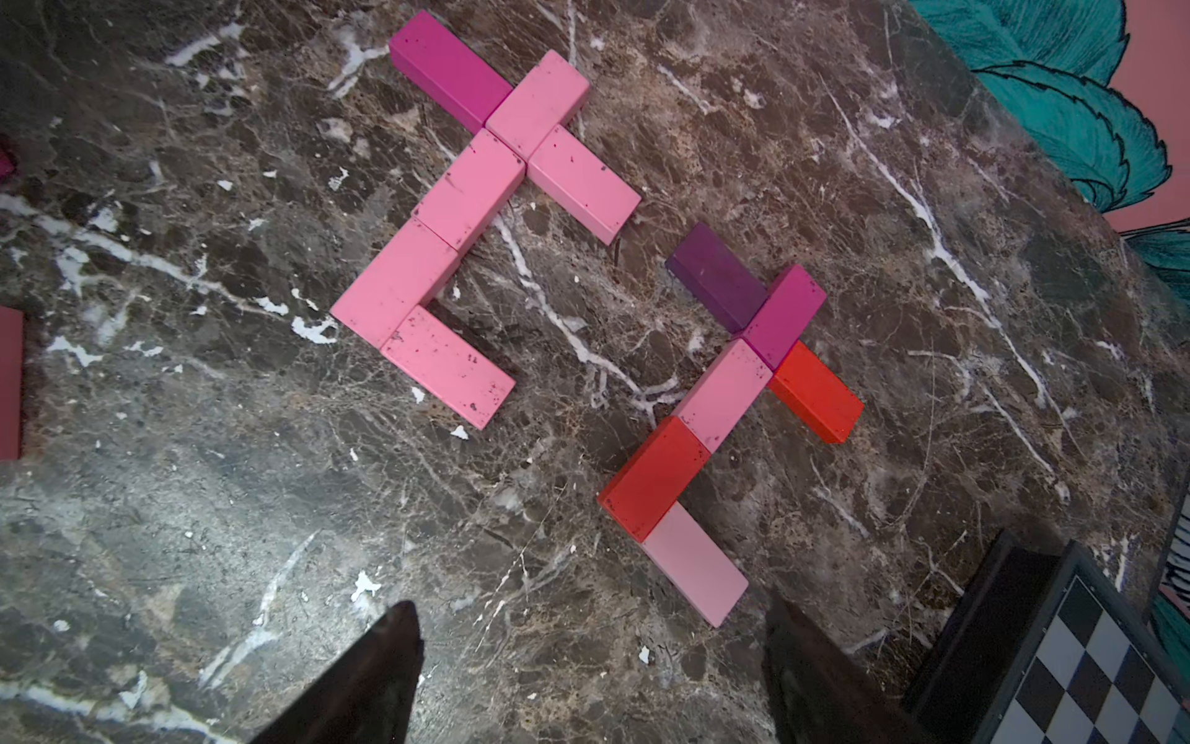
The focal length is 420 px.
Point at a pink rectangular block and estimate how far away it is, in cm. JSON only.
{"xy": [704, 575], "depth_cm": 22.5}
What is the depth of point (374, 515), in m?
0.206
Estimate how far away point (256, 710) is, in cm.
18.7
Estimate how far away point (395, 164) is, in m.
0.226
